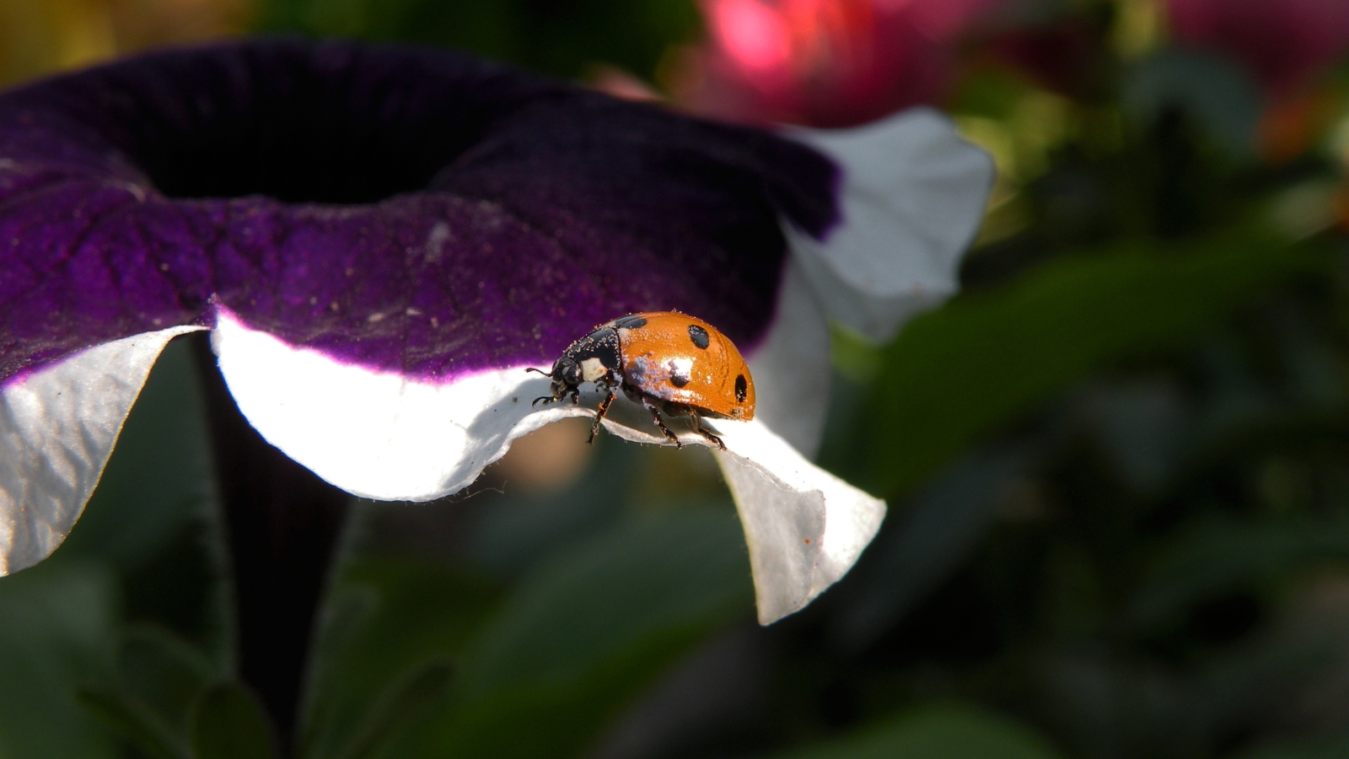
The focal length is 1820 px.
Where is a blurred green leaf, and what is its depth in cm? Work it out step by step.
Pixel: (1051, 339)
Opposite edges: (869, 424), (1278, 242)
Apparent size = √((1278 - 869)² + (424 - 242)²) = 448 px
True size ≈ 2.6 cm
Depth = focal length × true size / apparent size = 1820 × 2.6 / 448 = 10.6 cm
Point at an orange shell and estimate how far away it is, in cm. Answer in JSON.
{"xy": [685, 363], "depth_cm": 6.0}
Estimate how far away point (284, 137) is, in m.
0.085
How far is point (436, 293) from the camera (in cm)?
6.2
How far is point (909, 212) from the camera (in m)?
0.075
